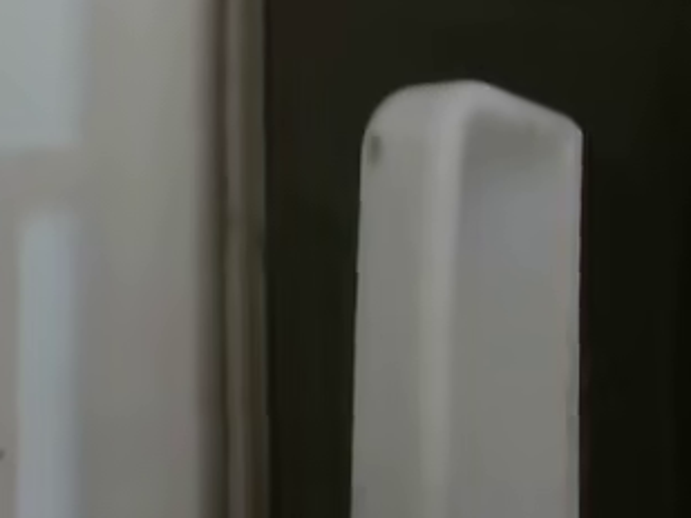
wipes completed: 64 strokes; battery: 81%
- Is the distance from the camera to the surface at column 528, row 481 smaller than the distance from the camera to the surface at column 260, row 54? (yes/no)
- yes
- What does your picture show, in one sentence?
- It's a blurry close view of an upright, pale object with rounded corners in front of a dark surface, with a light panel-like surface to the left.
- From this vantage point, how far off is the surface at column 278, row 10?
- roughly 22 centimetres
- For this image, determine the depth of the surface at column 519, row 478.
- roughly 17 centimetres
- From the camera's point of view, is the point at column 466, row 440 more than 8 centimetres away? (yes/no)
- yes
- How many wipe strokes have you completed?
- 64 strokes
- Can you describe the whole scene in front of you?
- A tall, pale grey or white object with a rounded top stands upright against a very dark background. On the left is a light, slightly shiny surface with a vertical edge or trim beside the dark area. The picture is blurry, so it's hard to tell exactly what the objects are.
